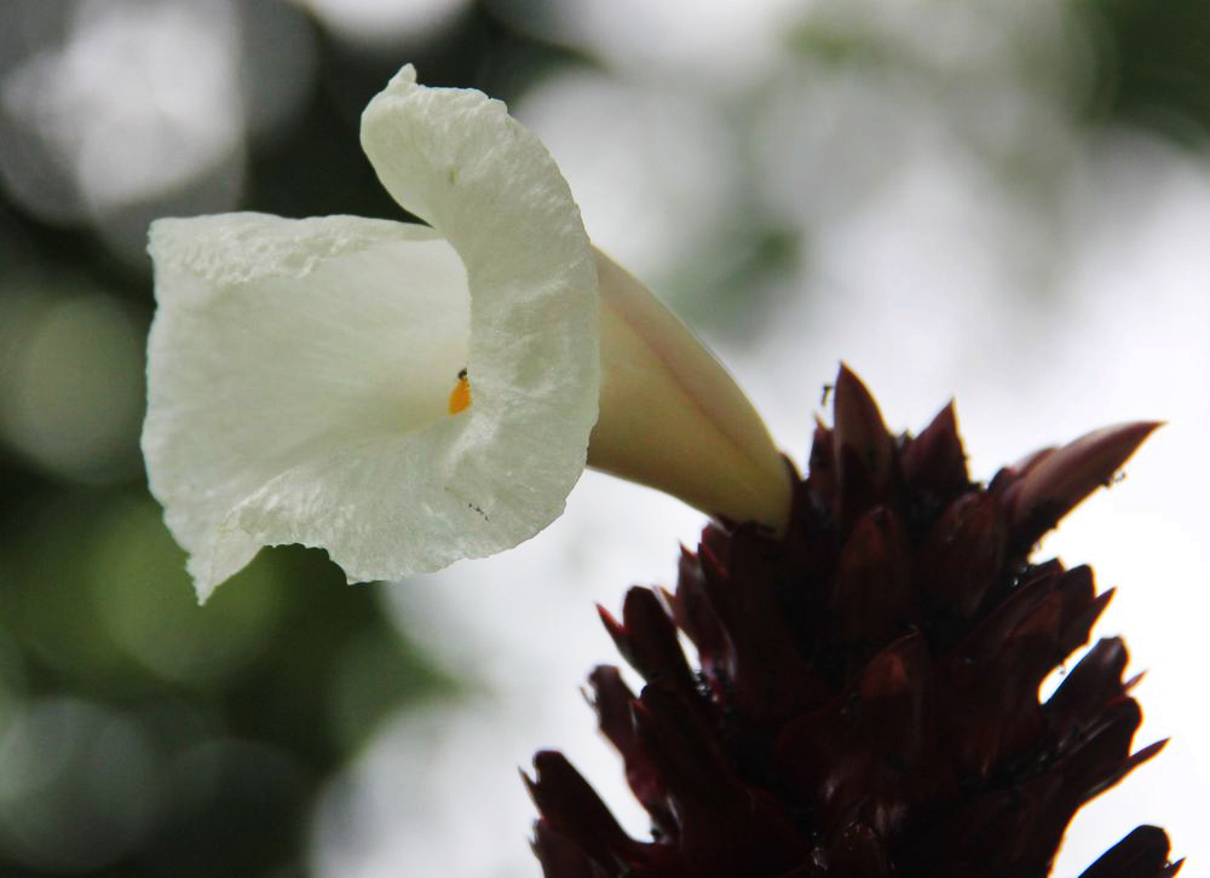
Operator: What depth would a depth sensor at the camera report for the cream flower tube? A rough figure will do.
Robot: 235 mm.
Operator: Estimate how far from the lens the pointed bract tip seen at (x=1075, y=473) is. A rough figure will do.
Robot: 238 mm.
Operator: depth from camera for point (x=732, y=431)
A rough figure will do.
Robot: 234 mm.
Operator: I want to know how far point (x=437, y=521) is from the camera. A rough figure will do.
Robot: 208 mm.
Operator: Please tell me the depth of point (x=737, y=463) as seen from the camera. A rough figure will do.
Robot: 234 mm.
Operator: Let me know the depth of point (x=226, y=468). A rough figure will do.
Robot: 238 mm.
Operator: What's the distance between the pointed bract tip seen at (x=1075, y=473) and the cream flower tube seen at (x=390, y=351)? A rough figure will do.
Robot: 77 mm.
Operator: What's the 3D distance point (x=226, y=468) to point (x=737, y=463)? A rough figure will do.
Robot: 57 mm.
